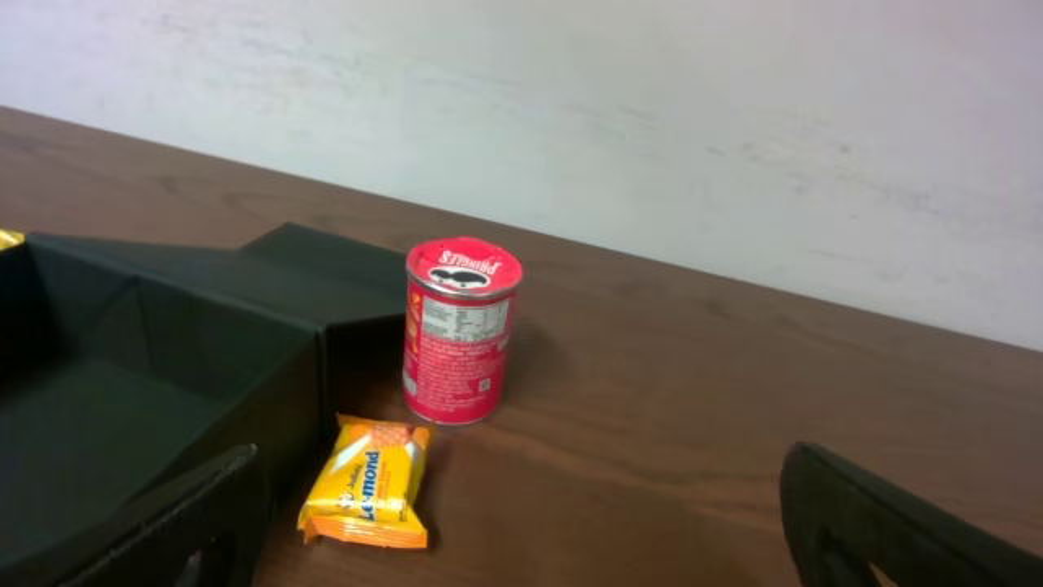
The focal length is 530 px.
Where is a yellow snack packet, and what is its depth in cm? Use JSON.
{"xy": [356, 511], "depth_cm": 25.1}
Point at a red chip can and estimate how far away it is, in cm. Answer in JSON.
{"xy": [465, 274], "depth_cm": 31.3}
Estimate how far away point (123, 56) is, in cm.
68.8
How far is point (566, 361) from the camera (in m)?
0.414
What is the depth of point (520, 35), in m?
0.548
